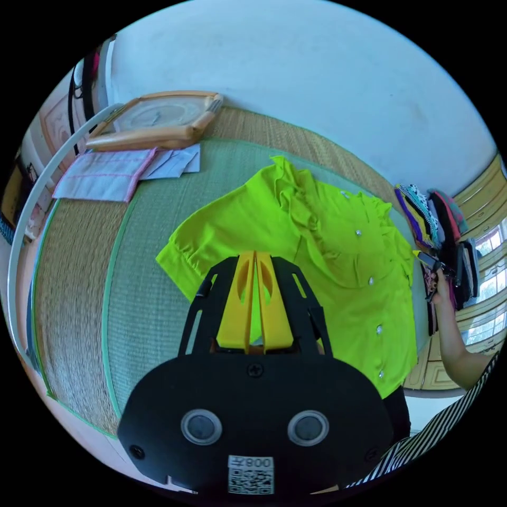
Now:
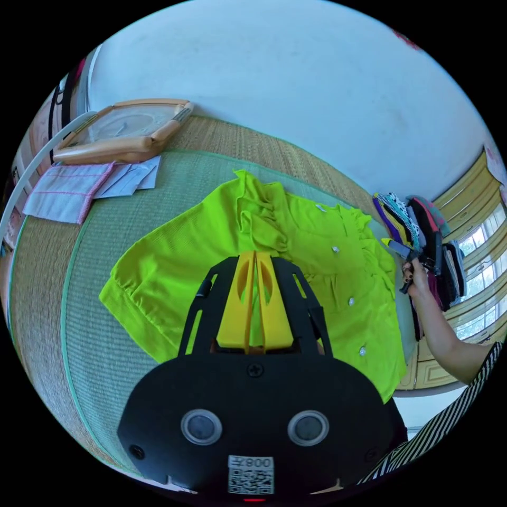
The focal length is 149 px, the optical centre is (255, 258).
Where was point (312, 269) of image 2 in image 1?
[338, 248]
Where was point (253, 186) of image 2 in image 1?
[289, 170]
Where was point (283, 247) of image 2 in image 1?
[313, 226]
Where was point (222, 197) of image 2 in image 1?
[263, 179]
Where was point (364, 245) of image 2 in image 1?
[384, 231]
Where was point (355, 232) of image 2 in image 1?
[376, 219]
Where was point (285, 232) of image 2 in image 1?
[316, 213]
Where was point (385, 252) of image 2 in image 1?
[404, 241]
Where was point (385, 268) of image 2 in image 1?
[403, 255]
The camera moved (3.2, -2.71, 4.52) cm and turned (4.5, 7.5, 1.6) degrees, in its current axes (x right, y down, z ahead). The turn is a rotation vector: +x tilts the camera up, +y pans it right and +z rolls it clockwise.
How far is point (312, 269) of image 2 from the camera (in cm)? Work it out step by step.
Match in image 1: (338, 248)
Lens distortion: too large to triangulate
Depth by eye ≈ 29.7 cm
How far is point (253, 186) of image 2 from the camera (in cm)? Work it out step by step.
Match in image 1: (289, 170)
Lens distortion: too large to triangulate
Depth by eye ≈ 25.8 cm
